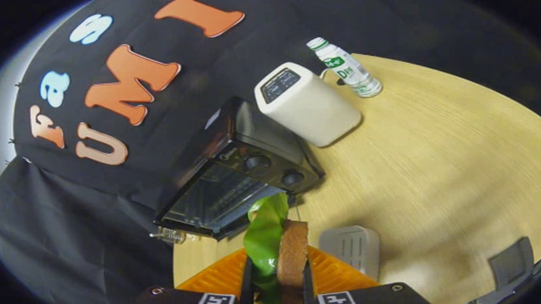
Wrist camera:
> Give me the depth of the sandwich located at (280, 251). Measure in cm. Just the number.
11.0
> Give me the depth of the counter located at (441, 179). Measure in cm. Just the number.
21.0
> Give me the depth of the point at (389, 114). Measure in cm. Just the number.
33.6
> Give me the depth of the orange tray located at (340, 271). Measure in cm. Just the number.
9.3
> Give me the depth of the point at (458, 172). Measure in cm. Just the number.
19.5
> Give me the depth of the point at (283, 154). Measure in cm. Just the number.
31.1
